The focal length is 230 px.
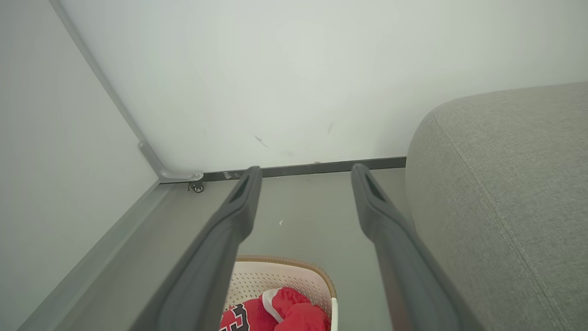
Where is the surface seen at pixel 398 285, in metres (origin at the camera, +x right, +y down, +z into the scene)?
(0.029, 0.034, 0.063)

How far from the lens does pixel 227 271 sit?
7.2 centimetres

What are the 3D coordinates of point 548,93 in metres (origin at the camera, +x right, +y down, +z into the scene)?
(0.384, -0.107, 0.328)

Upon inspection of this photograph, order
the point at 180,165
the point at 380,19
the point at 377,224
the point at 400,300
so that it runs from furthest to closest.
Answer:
the point at 180,165
the point at 380,19
the point at 377,224
the point at 400,300

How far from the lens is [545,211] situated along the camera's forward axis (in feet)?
0.67

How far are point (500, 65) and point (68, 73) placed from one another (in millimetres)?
1189

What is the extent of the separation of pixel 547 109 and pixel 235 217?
433mm

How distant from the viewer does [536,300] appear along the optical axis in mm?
174

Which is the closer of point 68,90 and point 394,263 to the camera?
point 394,263

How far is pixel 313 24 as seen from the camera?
56.7 centimetres

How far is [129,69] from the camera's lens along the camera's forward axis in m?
0.73

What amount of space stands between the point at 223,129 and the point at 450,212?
2.339ft

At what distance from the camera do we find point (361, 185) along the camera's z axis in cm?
9.8

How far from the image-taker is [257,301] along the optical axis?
44.7cm

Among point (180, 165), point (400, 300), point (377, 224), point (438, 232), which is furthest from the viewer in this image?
point (180, 165)

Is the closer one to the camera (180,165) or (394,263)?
(394,263)

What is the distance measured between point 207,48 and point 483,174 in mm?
698

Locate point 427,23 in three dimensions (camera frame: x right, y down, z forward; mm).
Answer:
(308, -324, 520)

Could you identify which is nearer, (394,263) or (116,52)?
(394,263)

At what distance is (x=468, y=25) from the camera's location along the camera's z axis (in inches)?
19.99

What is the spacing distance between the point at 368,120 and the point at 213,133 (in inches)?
21.02

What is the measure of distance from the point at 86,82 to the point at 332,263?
3.020ft

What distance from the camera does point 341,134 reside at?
746mm
